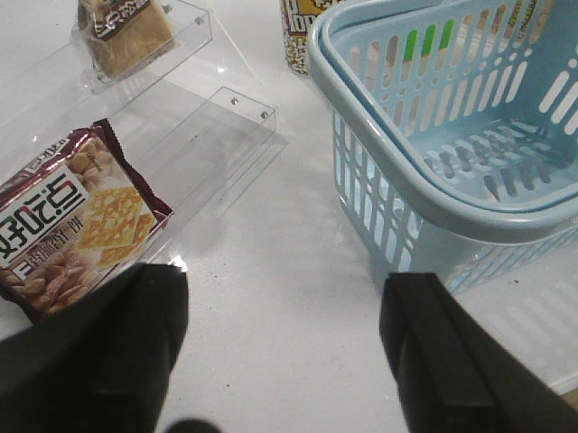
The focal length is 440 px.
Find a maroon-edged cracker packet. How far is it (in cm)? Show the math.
Pixel: (81, 214)
Endpoints: (25, 167), (103, 276)
Apparent size = √((103 − 25)² + (276 − 167)²) = 134 px
Physical size ≈ 11.1 cm
Distance = focal length × physical size / apparent size = 440 × 11.1 / 134 = 36.4 cm
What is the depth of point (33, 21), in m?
0.68
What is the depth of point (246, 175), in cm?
49.2
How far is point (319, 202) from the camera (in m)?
0.47
